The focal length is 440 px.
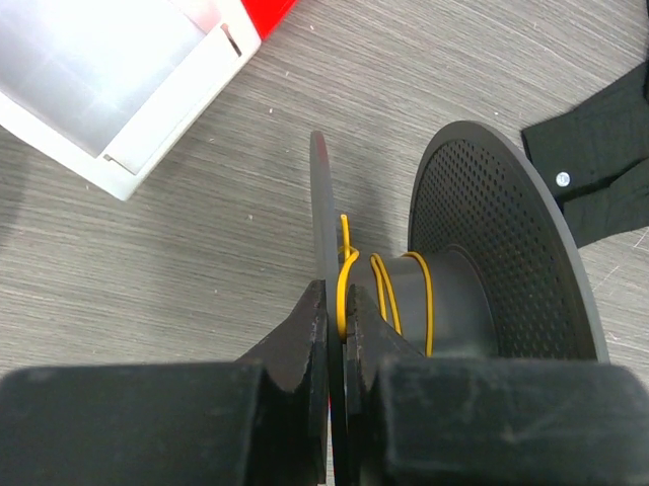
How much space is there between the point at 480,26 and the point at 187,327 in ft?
1.00

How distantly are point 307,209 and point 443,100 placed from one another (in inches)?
5.21

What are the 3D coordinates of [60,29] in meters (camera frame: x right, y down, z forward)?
(-0.149, -0.121, 0.253)

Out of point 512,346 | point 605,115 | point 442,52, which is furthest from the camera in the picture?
point 605,115

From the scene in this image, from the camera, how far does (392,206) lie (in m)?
0.32

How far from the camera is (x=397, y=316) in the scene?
0.17 meters

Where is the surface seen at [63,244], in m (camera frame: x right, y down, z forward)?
(-0.152, 0.001, 0.261)

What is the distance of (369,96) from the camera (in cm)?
30.7

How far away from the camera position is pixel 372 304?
0.13m

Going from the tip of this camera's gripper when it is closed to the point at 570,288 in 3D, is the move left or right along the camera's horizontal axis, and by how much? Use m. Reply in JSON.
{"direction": "right", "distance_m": 0.063}

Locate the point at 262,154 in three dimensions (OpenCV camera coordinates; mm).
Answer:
(-40, -58, 289)

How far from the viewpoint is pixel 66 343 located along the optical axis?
0.27 metres

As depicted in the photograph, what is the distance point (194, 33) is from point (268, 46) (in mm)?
46

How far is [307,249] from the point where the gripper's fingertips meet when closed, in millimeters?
154

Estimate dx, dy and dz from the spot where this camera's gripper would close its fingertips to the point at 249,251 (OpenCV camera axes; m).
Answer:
(-0.053, -0.013, 0.142)

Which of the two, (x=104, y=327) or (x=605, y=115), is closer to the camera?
(x=104, y=327)

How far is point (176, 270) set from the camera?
27.9 centimetres

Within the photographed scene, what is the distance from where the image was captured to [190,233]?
0.28m

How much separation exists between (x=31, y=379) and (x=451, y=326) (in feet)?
0.49

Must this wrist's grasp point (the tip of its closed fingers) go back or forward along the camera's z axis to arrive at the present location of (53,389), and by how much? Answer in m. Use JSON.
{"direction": "back", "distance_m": 0.116}

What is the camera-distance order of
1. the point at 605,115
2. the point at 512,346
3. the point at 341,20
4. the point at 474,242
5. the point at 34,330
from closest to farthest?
the point at 512,346, the point at 474,242, the point at 34,330, the point at 341,20, the point at 605,115

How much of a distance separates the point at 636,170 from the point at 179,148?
377 millimetres

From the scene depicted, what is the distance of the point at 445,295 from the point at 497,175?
51 millimetres

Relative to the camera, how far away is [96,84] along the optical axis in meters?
0.26

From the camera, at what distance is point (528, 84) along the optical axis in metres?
0.34

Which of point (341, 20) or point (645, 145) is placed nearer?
point (341, 20)

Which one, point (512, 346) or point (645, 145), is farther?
point (645, 145)
